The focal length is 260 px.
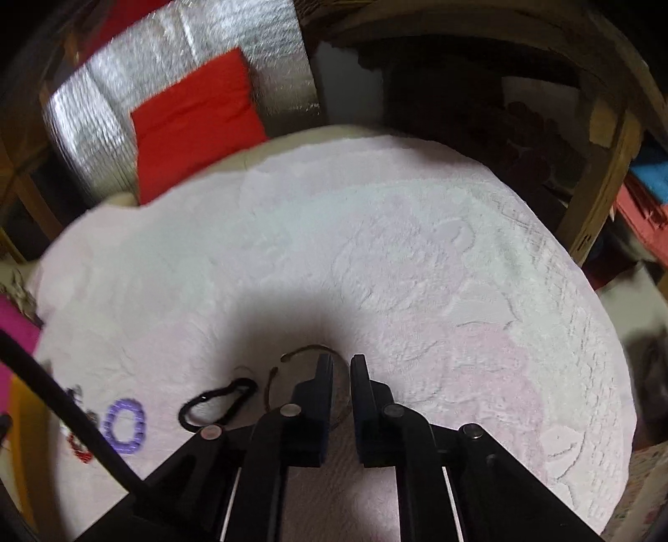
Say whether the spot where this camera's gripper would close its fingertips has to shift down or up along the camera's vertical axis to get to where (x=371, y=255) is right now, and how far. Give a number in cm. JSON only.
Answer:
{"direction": "up", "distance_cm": 6.8}

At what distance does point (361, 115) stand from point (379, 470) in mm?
966

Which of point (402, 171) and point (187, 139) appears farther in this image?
point (187, 139)

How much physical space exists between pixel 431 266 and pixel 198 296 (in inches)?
8.02

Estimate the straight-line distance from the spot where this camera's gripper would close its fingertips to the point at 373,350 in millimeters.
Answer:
38

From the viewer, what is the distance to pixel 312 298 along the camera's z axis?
19.2 centimetres

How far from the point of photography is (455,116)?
0.504m

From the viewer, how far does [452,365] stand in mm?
144

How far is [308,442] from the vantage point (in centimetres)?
6.9

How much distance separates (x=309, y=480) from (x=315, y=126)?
3.044 ft

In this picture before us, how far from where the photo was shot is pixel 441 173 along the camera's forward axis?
0.864 feet

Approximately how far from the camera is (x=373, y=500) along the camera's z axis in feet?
0.354

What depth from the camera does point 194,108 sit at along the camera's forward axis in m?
0.478

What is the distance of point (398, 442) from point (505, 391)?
0.346ft

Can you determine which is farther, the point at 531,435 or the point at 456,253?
the point at 456,253

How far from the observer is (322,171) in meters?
0.296

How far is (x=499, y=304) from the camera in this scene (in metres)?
0.159

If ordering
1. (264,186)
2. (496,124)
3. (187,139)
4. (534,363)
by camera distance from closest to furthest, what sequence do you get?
(534,363)
(264,186)
(496,124)
(187,139)

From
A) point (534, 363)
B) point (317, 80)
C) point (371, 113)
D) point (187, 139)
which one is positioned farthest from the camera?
point (371, 113)

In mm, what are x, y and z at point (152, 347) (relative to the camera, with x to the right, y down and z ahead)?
(-172, 49, 189)

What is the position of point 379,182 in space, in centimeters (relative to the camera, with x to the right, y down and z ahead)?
(4.5, -12.3, 26.2)

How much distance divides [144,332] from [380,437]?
9.59 inches

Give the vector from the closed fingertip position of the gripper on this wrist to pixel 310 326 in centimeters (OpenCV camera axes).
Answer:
(-2.1, -1.4, 5.0)

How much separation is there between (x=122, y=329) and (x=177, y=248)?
120 mm

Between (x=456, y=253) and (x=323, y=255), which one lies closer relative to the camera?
(x=456, y=253)

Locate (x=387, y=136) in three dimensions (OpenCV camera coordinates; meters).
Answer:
(0.078, -0.252, 0.349)

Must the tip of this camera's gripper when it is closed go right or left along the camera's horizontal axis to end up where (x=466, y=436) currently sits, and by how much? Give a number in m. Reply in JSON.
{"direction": "right", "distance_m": 0.037}
